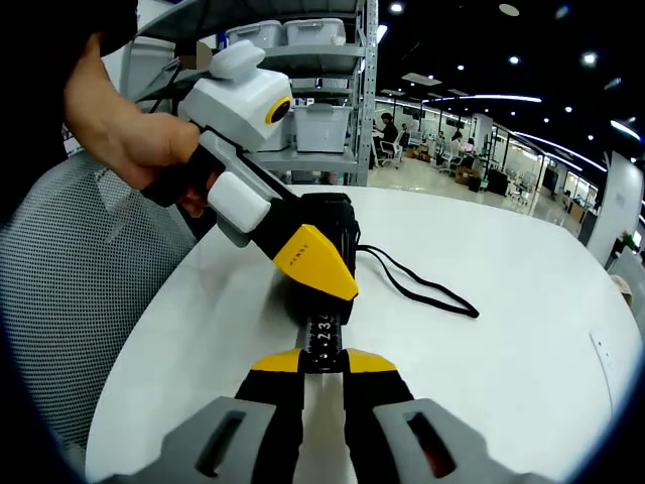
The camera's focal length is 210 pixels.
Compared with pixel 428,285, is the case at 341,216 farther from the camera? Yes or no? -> No.
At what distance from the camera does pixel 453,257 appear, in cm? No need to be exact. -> 24
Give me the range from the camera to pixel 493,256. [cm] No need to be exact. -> 25
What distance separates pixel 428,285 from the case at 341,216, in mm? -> 126
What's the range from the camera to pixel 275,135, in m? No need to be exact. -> 1.03
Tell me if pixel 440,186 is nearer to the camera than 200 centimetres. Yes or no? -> No.
